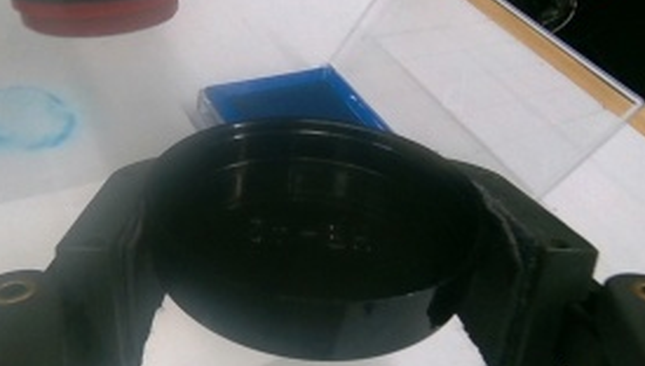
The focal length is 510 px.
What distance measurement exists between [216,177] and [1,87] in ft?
0.622

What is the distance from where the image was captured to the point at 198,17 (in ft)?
1.087

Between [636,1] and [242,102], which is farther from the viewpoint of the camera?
[636,1]

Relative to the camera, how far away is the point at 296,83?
0.289 m

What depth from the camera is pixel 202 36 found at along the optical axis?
31.8 centimetres

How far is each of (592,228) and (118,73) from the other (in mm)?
277

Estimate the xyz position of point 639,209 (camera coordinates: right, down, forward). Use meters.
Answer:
(0.189, 0.016, 0.331)

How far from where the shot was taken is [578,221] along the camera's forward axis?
0.304m

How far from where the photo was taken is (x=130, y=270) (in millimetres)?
72

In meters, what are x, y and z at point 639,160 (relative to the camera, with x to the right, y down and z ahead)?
(0.212, -0.015, 0.372)

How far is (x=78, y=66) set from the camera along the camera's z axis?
26.4 cm

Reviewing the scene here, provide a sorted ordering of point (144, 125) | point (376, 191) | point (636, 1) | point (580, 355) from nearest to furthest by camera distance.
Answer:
point (580, 355) → point (376, 191) → point (144, 125) → point (636, 1)

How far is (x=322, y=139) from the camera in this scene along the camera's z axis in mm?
124

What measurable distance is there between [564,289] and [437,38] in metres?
0.229

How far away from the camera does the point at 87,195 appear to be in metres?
0.211

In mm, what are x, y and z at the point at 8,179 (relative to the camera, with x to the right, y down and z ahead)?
(-135, -2, 204)

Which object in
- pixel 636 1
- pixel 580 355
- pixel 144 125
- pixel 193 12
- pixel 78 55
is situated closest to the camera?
pixel 580 355

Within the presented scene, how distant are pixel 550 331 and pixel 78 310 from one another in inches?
2.59

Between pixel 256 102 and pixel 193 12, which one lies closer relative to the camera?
pixel 256 102

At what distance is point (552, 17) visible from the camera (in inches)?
71.27

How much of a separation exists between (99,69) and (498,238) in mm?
249

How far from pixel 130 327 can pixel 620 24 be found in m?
1.985
